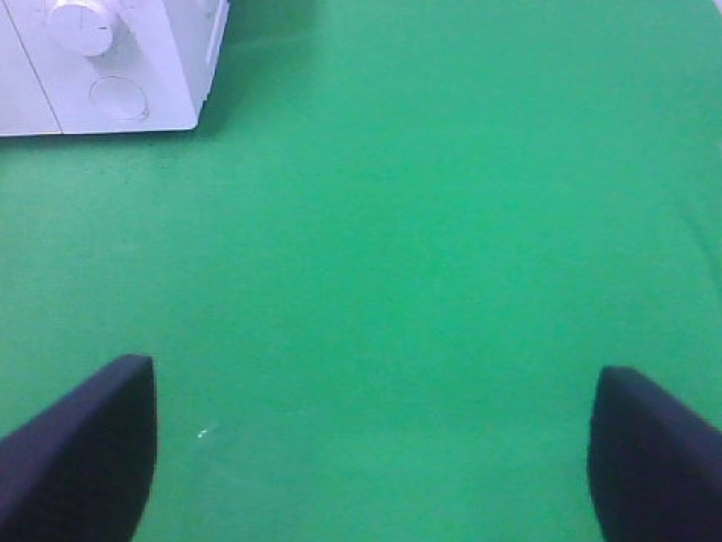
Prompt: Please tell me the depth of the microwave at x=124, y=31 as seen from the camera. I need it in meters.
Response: 0.452

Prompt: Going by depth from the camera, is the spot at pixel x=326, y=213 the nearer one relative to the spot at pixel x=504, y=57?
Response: Yes.

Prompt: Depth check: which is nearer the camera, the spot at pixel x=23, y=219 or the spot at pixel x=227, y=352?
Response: spot at pixel x=227, y=352

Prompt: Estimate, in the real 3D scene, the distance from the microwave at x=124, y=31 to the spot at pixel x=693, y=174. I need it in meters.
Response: 0.369

